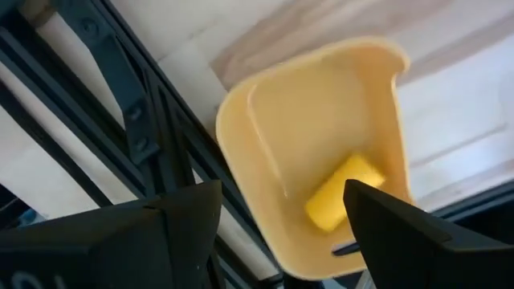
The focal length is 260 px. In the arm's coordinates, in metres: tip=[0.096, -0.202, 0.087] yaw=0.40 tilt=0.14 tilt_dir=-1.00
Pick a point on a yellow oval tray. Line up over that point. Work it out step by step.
Yellow oval tray: at (264, 120)
Going straight down, the gripper lands at: (270, 109)
Error right in the image ≈ -0.004 m
Error up in the image ≈ -0.009 m
Image right, in the arm's axes = (cos(yaw), sin(yaw)) = (cos(0.40), sin(0.40)) = (0.921, 0.389)
Image up, in the arm's axes = (-sin(yaw), cos(yaw)) = (-0.389, 0.921)
Move = error right × image right + error up × image up = -0.004 × (0.921, 0.389) + (-0.009) × (-0.389, 0.921) = (0.000, -0.010) m
Target = tip + move = (0.096, -0.202) + (0.000, -0.010) = (0.096, -0.212) m
Distance to move = √(0.000² + (-0.010)²) = 0.010 m
Lined up before moving (within 0.02 m)? 0.010 < 0.02, so yes
